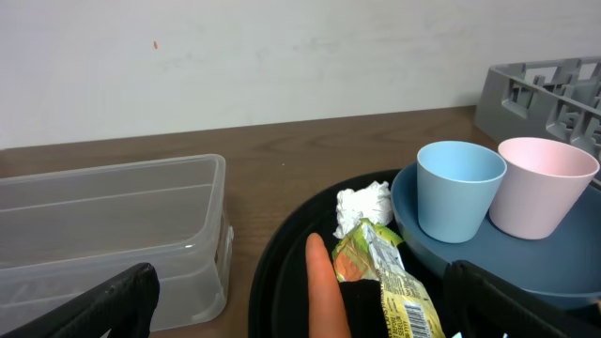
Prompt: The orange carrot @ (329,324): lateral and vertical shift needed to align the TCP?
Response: 0.8 in right and 5.0 in down

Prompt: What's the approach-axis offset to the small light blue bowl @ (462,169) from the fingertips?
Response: Roughly 8.3 in

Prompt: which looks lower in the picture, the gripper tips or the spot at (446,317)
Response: The spot at (446,317)

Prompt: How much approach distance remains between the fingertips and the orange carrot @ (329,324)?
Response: Roughly 3.1 in

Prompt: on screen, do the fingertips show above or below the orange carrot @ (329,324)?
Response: Above

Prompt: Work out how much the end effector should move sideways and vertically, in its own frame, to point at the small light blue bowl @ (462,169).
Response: 6.5 in right and 2.6 in down

